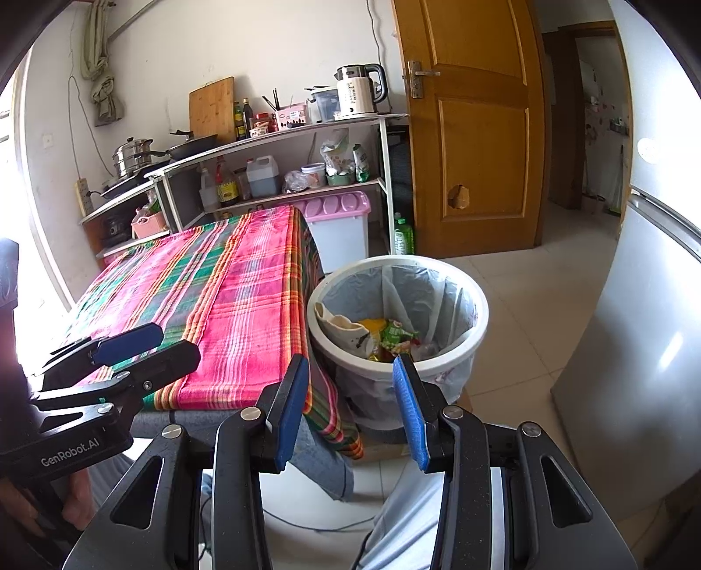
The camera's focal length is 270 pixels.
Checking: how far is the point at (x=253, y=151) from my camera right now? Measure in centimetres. It's 126.1 centimetres away.
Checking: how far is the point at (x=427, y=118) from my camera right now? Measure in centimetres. It's 92.9 centimetres away.
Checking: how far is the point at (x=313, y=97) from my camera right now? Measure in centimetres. It's 99.3 centimetres away.
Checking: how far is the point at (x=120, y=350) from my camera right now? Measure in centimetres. It's 13.2 centimetres away.
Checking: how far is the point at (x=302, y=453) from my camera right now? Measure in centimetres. It's 21.3 centimetres away.
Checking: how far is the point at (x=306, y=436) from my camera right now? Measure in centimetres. It's 19.4 centimetres away.
